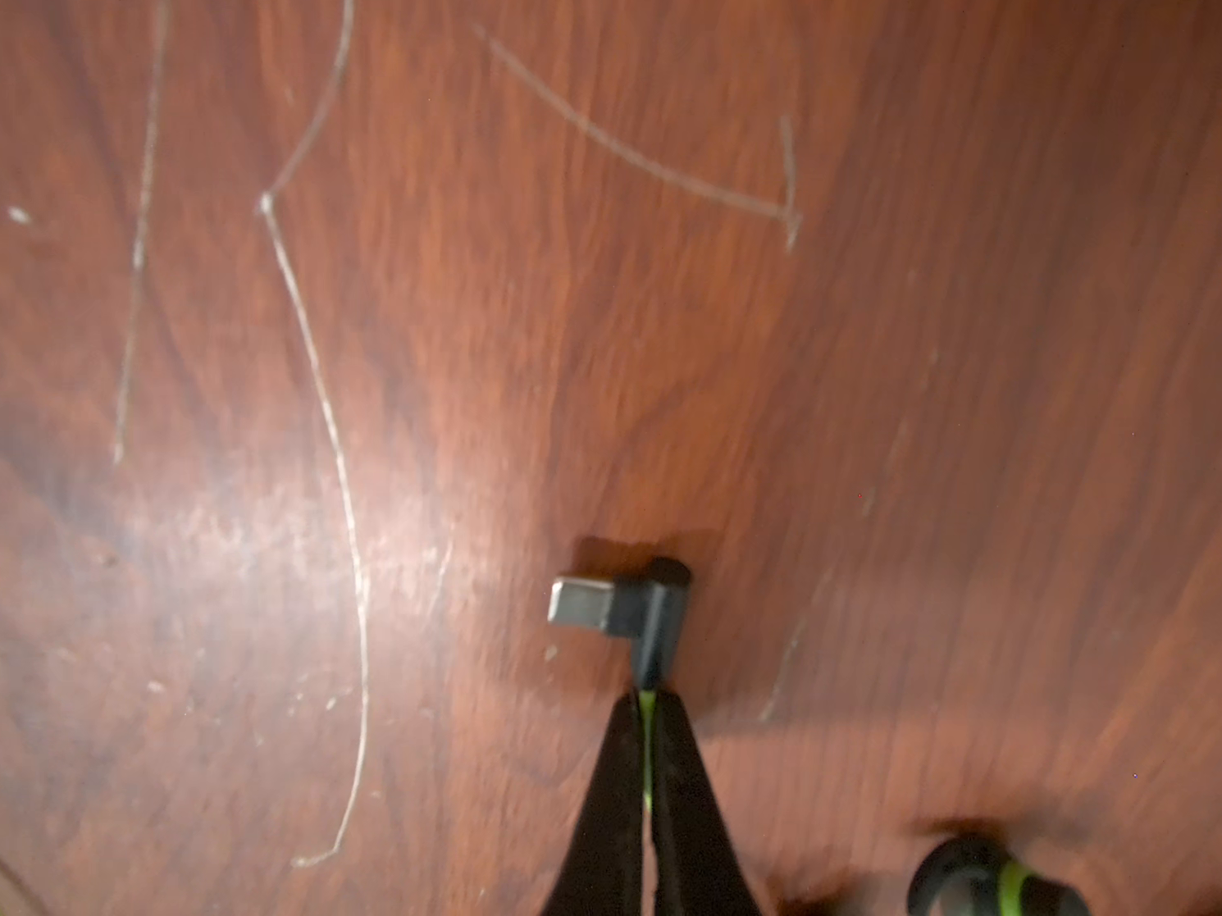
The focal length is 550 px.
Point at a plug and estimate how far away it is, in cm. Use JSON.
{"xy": [626, 615], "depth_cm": 8.7}
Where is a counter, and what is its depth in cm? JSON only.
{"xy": [997, 357], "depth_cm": 7.7}
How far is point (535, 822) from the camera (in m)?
0.104
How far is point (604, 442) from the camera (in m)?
0.080
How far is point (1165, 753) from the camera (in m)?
0.102
